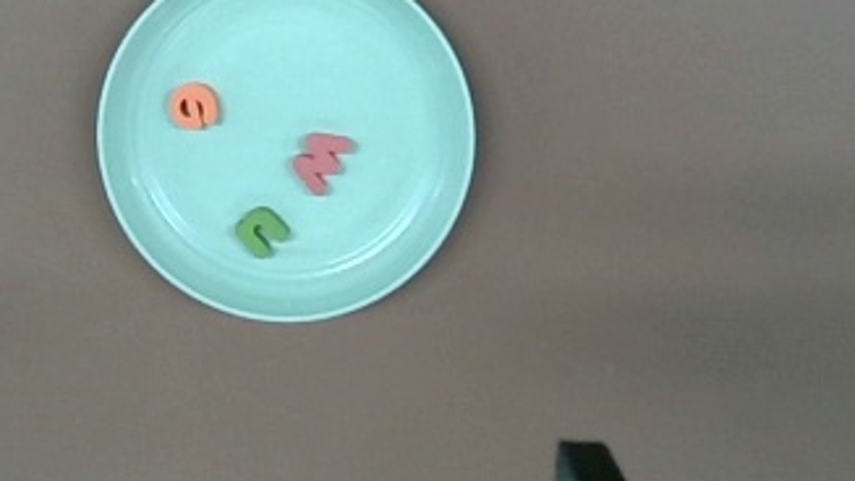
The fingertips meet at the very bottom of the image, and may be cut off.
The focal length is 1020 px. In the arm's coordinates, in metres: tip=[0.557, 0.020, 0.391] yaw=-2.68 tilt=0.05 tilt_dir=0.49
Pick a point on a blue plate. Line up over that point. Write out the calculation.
Blue plate: pixel (312, 45)
Where the gripper would land: (343, 121)
Gap right in the picture ≈ -0.015 m
Gap up in the picture ≈ 0.041 m
Picture right, in the arm's axes = (cos(yaw), sin(yaw)) = (cos(-2.68), sin(-2.68)) = (-0.895, -0.445)
Picture up, in the arm's axes = (-sin(yaw), cos(yaw)) = (0.445, -0.895)
Move = gap right * picture right + gap up * picture up = -0.015 * (-0.895, -0.445) + 0.041 * (0.445, -0.895) = (0.032, -0.030) m
Goal = tip + move = (0.557, 0.020) + (0.032, -0.030) = (0.589, -0.010) m
Distance to move = sqrt(0.032^2 + (-0.030)^2) = 0.044 m
Lined up to begin with (within 0.02 m)? 0.044 >= 0.02, so no
